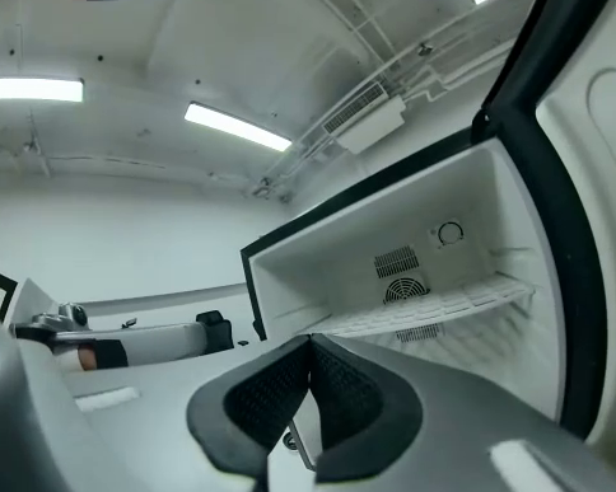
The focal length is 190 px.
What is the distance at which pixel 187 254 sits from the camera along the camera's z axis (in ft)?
7.80

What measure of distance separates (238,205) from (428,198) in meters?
3.30

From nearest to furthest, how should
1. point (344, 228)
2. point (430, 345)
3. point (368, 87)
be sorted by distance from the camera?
1. point (344, 228)
2. point (430, 345)
3. point (368, 87)

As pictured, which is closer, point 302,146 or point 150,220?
point 150,220

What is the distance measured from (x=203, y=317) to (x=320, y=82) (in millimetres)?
3312

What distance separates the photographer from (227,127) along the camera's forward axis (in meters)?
1.67

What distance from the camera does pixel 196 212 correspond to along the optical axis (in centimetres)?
262.8

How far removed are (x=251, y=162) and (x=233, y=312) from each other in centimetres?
237.0

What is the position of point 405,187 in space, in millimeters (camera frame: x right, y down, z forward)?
(104, -63, 187)

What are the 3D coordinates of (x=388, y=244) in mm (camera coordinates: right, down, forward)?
(169, -3, 383)

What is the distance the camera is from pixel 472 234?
0.28 metres

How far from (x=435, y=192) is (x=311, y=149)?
2917 millimetres

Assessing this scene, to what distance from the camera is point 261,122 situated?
2371 mm

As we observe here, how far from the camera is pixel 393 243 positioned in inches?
14.84

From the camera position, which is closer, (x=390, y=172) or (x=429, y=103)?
(x=390, y=172)

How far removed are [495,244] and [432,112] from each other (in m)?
2.84

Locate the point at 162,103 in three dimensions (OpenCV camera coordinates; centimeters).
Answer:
(-163.2, -157.3, 155.4)

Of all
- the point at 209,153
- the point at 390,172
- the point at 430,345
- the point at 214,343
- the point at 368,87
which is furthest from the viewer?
the point at 209,153

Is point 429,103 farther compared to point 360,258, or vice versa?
point 429,103

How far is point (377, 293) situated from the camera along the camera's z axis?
39.4 centimetres

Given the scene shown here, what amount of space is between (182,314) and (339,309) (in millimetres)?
2463

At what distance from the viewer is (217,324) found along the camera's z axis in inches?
88.17

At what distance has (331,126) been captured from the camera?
2.18 metres
